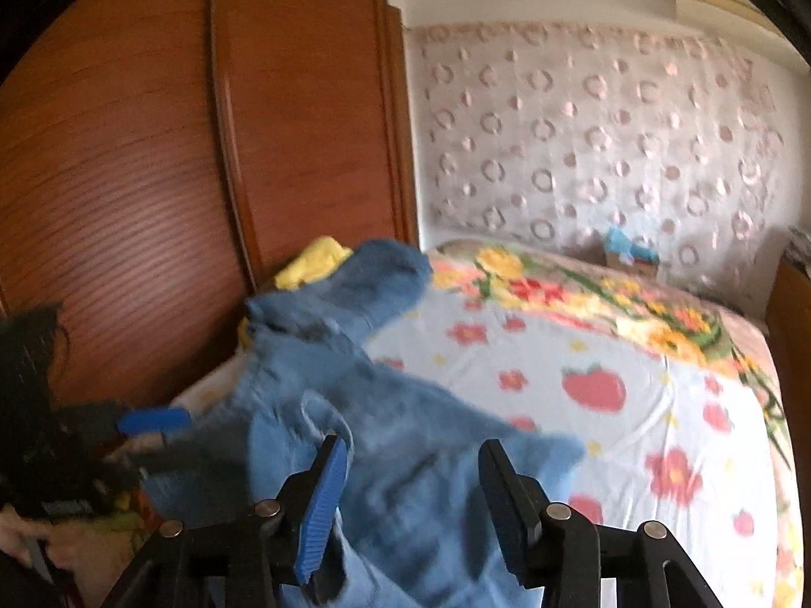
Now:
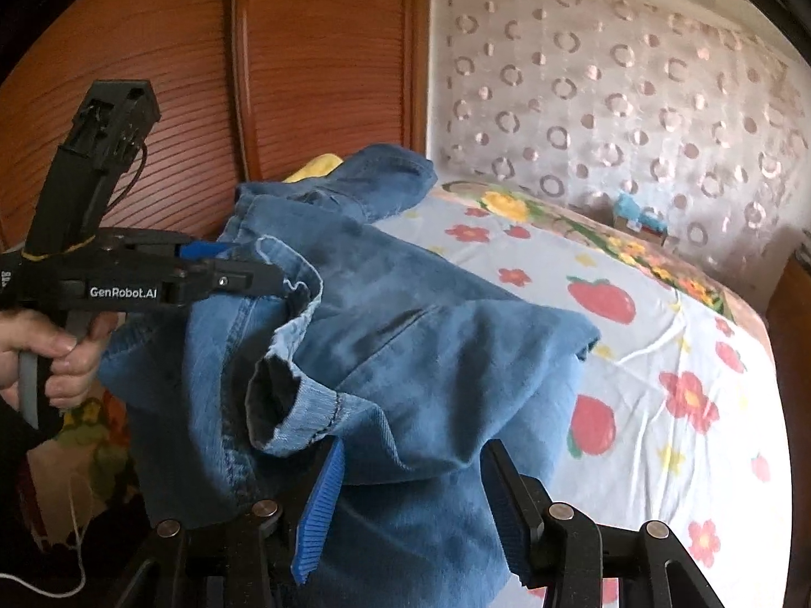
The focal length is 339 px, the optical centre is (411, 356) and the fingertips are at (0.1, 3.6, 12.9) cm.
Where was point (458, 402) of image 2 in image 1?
[468, 536]
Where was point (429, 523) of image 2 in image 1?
out of view
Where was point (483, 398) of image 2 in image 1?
[487, 532]
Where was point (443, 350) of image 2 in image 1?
[454, 495]
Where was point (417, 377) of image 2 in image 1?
[436, 517]
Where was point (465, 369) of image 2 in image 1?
[471, 508]
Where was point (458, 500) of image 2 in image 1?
out of view
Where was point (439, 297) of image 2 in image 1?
[448, 437]
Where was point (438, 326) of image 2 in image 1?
[449, 475]
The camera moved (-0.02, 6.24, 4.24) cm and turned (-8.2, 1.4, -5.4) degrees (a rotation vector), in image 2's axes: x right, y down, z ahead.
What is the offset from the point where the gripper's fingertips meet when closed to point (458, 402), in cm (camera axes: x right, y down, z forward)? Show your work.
Match in image 1: (468, 536)
Lens distortion: too large to triangulate
Estimated depth: about 14.7 cm
Right of the camera = (x - centre x) * depth / focal length = (458 - 411) * 14.7 / 339 = 2.0 cm
Down from the camera = (y - centre y) * depth / focal length = (402 - 356) * 14.7 / 339 = 2.0 cm
Offset = (right, down, depth) - fingertips = (2.0, 2.0, 14.7) - (0.1, 3.6, 12.9) = (1.9, -1.6, 1.8) cm
Would closing now pinch that exact spot? no
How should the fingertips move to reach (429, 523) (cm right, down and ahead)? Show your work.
Match in image 1: out of view, so can't triangulate
Estimated depth: about 11.4 cm
Right of the camera: about 0.7 cm
Down from the camera: about 6.2 cm
Offset = (right, down, depth) - fingertips = (0.7, 6.2, 11.4) - (0.1, 3.6, 12.9) = (0.6, 2.6, -1.5) cm
Would closing now pinch that exact spot? no
